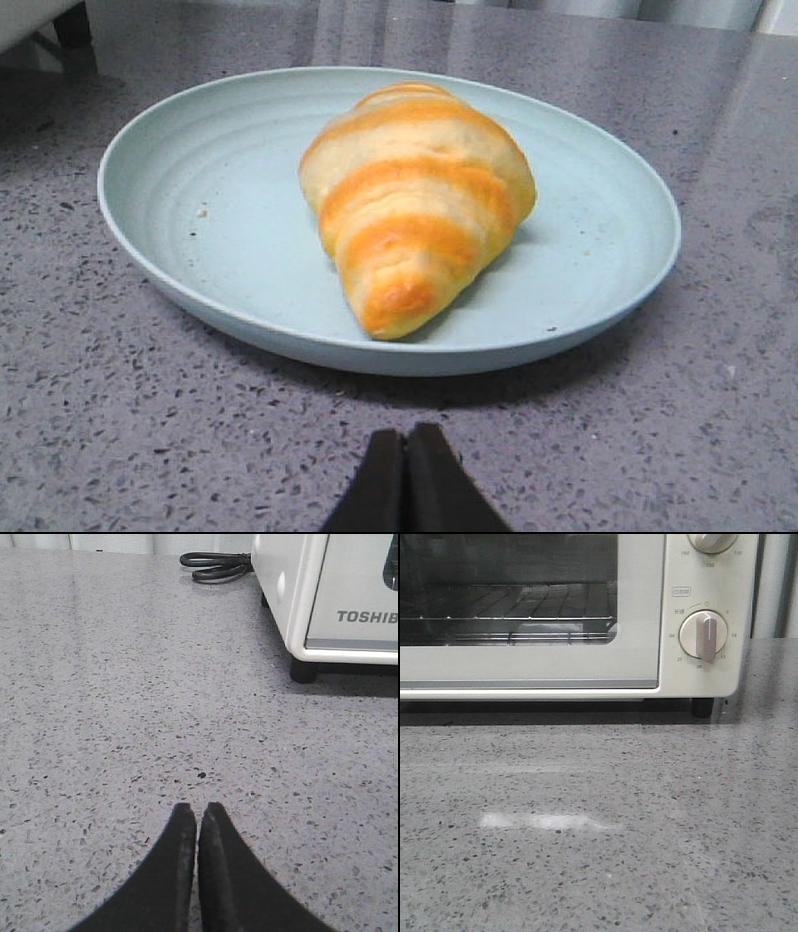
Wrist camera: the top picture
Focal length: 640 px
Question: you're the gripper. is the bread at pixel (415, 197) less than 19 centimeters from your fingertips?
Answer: Yep.

